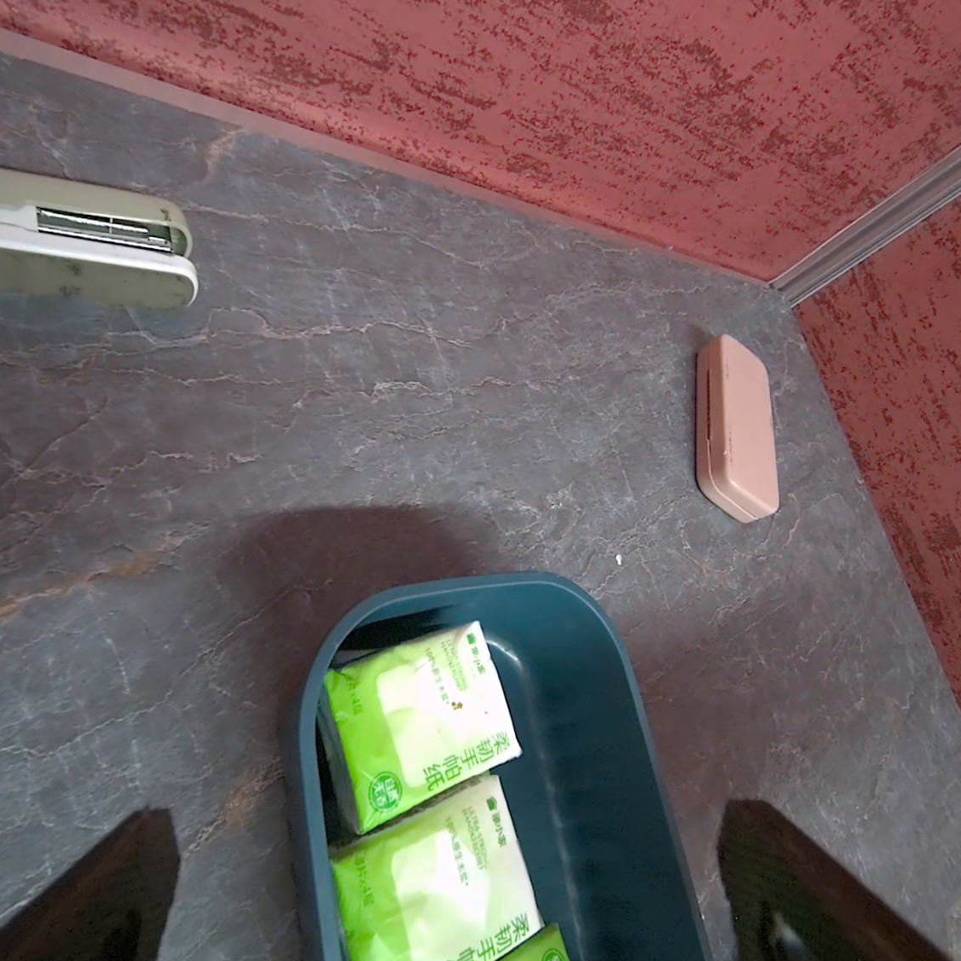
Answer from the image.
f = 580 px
length of the pink case at (x=738, y=477): 165 mm
spatial distance the green-and-white packet at (x=436, y=897) to the pink case at (x=738, y=477): 384 mm
farther one between the green-and-white packet at (x=436, y=897) and the pink case at (x=738, y=477): the pink case
